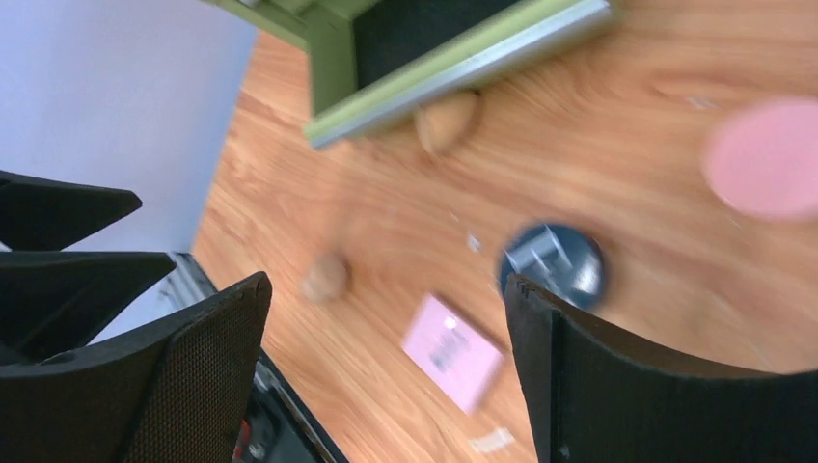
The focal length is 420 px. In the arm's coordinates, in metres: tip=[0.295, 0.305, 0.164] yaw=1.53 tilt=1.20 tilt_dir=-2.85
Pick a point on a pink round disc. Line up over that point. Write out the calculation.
Pink round disc: pixel (767, 159)
Where the gripper would land: (550, 298)
Gap right in the picture ≈ 0.113 m
Gap up in the picture ≈ 0.060 m
Picture right, in the arm's axes = (cos(yaw), sin(yaw)) = (cos(1.53), sin(1.53)) = (0.041, 0.999)
Picture up, in the arm's axes = (-sin(yaw), cos(yaw)) = (-0.999, 0.041)
Move = gap right × picture right + gap up × picture up = 0.113 × (0.041, 0.999) + 0.060 × (-0.999, 0.041) = (-0.055, 0.115) m
Target = tip + move = (0.295, 0.305) + (-0.055, 0.115) = (0.240, 0.420) m
Length of the move = √((-0.055)² + 0.115²) = 0.127 m
Lined up already (within 0.02 m)? 0.127 ≥ 0.02, so no
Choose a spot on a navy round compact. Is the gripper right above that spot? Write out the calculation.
Navy round compact: pixel (552, 265)
Where the gripper would land: (550, 298)
Gap right in the picture ≈ 0.012 m
Gap up in the picture ≈ 0.018 m
Picture right, in the arm's axes = (cos(yaw), sin(yaw)) = (cos(1.53), sin(1.53)) = (0.041, 0.999)
Picture up, in the arm's axes = (-sin(yaw), cos(yaw)) = (-0.999, 0.041)
Move = gap right × picture right + gap up × picture up = 0.012 × (0.041, 0.999) + 0.018 × (-0.999, 0.041) = (-0.017, 0.013) m
Target = tip + move = (0.295, 0.305) + (-0.017, 0.013) = (0.278, 0.318) m
Length of the move = √((-0.017)² + 0.013²) = 0.021 m
Lined up (within 0.02 m)? 0.021 ≥ 0.02, so no
